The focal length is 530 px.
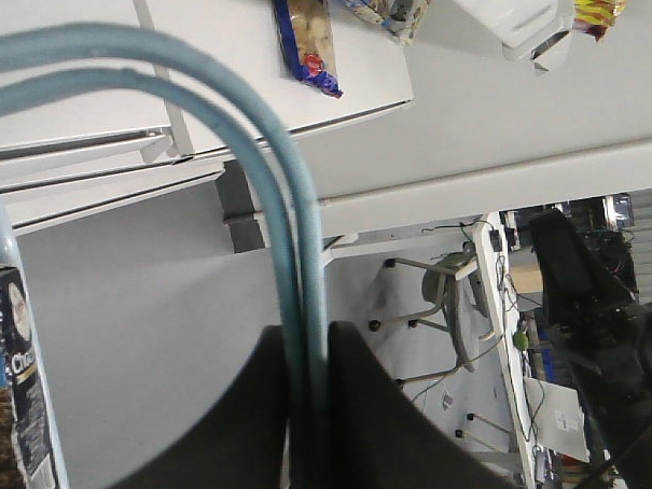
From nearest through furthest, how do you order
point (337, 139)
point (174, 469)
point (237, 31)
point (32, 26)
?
1. point (174, 469)
2. point (32, 26)
3. point (237, 31)
4. point (337, 139)

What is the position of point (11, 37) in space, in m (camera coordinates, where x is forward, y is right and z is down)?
(0.323, -0.195, -0.129)

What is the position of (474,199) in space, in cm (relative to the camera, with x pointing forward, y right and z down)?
(134.9, 37.4, -11.3)

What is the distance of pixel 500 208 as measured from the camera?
1.305 meters

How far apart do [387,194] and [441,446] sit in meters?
1.365

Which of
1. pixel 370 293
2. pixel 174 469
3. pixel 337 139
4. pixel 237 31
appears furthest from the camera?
pixel 370 293

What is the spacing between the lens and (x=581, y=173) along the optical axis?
4.082 feet

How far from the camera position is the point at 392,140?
53.83 inches

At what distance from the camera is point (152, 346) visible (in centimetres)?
131.5

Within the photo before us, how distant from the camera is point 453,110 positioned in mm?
1293

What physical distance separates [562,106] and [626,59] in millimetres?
151

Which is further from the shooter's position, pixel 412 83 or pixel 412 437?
pixel 412 83

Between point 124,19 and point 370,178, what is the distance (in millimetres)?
1040

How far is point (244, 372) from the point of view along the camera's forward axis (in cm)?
9.4

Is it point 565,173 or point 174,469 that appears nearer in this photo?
point 174,469

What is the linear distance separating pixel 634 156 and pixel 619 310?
99.8cm

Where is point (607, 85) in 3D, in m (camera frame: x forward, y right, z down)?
(1.173, 0.612, -0.348)

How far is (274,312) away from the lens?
1.821 m

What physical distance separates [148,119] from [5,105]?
0.117 metres

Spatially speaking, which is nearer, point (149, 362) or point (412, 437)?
point (412, 437)

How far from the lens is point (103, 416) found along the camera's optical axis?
1166 millimetres

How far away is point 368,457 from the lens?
0.067 m

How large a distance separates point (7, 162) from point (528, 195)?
47.11 inches
